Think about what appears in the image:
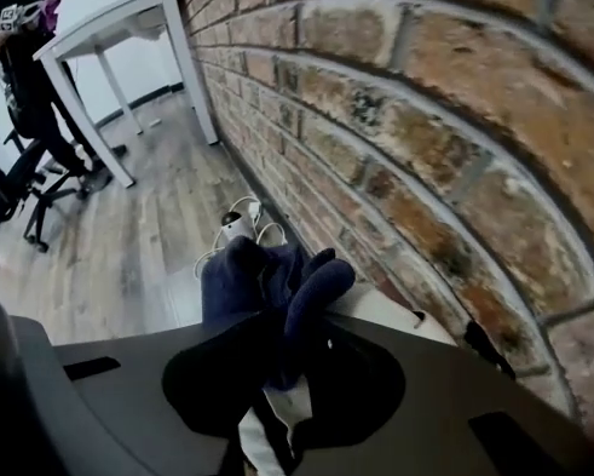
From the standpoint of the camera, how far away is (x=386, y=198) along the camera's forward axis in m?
0.160

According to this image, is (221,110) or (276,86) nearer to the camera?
(276,86)

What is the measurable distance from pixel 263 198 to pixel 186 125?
1022mm

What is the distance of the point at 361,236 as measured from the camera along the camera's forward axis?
232 mm

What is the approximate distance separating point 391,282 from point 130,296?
2.415 ft

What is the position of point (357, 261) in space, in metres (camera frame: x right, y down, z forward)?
(0.091, 0.035, 0.272)

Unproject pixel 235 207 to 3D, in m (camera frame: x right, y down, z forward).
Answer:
(-0.224, -0.109, 0.633)

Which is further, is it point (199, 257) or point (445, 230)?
point (199, 257)

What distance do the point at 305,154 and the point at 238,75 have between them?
254mm

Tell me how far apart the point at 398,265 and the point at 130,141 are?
1.874m

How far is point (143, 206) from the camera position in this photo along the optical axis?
657 millimetres

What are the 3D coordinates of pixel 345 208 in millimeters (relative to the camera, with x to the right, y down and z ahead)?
(63, -37, 231)

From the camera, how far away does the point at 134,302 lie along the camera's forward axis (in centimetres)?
46.1

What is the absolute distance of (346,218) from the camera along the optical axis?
242mm

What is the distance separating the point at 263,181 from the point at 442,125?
501mm

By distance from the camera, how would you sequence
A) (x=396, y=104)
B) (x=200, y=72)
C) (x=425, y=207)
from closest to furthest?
(x=396, y=104) < (x=425, y=207) < (x=200, y=72)

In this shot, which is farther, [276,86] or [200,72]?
[200,72]

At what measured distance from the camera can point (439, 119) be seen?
0.082 metres

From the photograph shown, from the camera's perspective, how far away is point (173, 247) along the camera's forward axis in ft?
1.827

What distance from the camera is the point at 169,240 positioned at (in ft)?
1.877

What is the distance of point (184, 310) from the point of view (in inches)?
18.10

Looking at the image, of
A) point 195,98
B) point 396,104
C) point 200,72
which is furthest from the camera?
point 195,98

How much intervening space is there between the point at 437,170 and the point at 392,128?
0.044 metres
